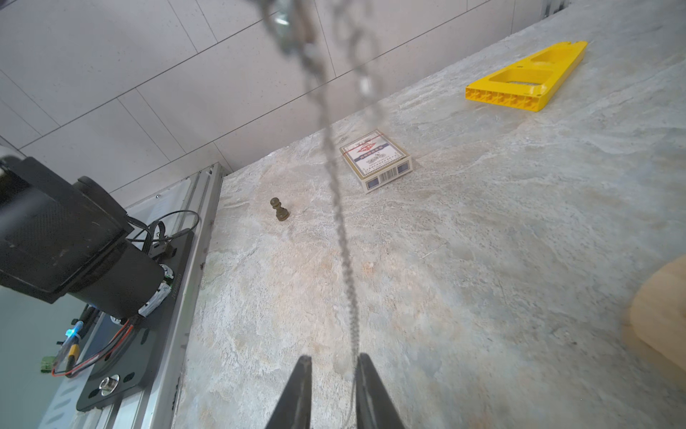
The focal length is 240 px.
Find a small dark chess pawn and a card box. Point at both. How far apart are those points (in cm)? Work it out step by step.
Small dark chess pawn: at (278, 209), depth: about 30.4 cm
Card box: at (376, 160), depth: about 29.0 cm
Gap across the image: about 13.3 cm
Depth gap = 30.4 - 29.0 = 1.4 cm
Total distance = sqrt(gap across the image^2 + depth gap^2) = sqrt(13.3^2 + 1.4^2) = 13.4 cm
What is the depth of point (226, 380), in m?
0.191
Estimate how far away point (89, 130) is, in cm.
44.4
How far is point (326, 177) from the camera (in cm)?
34.1
